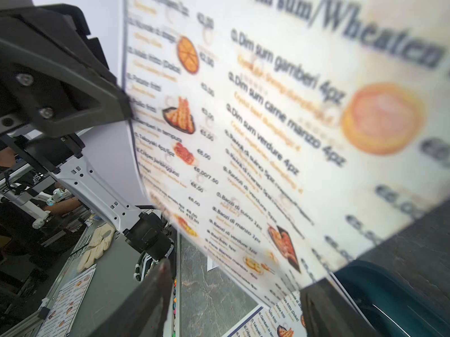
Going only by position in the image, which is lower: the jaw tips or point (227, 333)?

Point (227, 333).

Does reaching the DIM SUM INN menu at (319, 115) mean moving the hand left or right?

Right.

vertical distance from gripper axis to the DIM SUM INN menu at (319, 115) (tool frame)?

Up by 3.0in.

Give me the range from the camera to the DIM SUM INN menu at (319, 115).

2.1in.

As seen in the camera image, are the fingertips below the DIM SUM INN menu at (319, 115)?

Yes.

